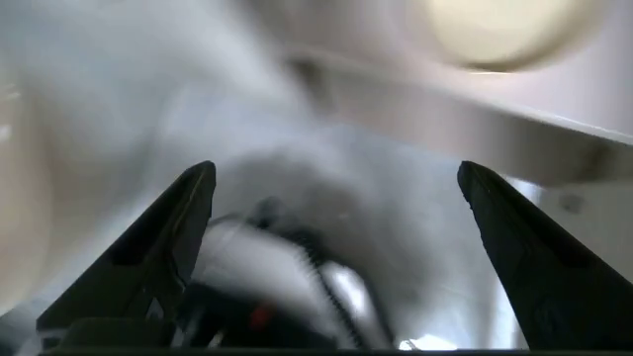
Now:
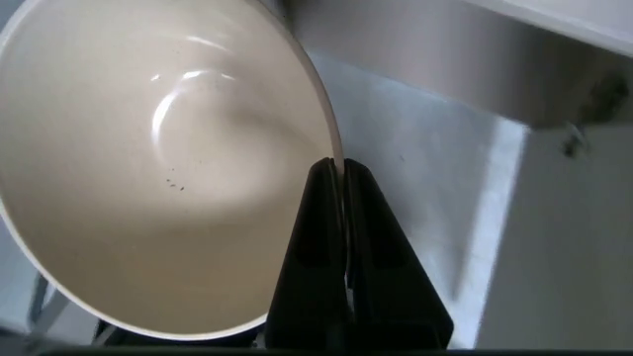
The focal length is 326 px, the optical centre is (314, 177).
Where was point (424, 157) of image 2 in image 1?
[444, 213]
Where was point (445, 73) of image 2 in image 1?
[454, 139]
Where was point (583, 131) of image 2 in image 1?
[581, 189]
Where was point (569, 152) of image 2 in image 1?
[567, 207]
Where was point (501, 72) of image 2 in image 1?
[505, 137]
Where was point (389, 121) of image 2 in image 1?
[408, 180]
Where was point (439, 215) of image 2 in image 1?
[462, 268]
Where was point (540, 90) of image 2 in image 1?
[543, 152]
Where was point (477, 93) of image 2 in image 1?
[484, 155]
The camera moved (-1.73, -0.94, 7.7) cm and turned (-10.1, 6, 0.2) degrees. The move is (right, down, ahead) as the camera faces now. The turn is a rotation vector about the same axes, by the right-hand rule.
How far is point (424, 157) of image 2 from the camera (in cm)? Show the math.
In image 1: (444, 213)
Lens distortion: small
Corrected for the turn = (444, 213) rotated by (10.1, -6, -0.2) degrees = (405, 155)
Disparity in x = 405 - 424 = -19 px
Pixels from centre = 405 - 314 = 91 px
Depth = (focal length * move right - pixels from centre * move ahead) / disparity = (326 * (-1.73) - 91 * 7.7) / (-19) = (-563.98 - 700.7) / (-19) = -1264.68 / (-19) = 66.6 cm
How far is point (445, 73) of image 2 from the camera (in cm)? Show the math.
In image 1: (454, 139)
Lens distortion: small
Corrected for the turn = (454, 139) rotated by (10.1, -6, -0.2) degrees = (419, 81)
Disparity in x = 419 - 445 = -26 px
Pixels from centre = 419 - 314 = 105 px
Depth = (focal length * move right - pixels from centre * move ahead) / disparity = (326 * (-1.73) - 105 * 7.7) / (-26) = (-563.98 - 808.5) / (-26) = -1372.48 / (-26) = 52.8 cm
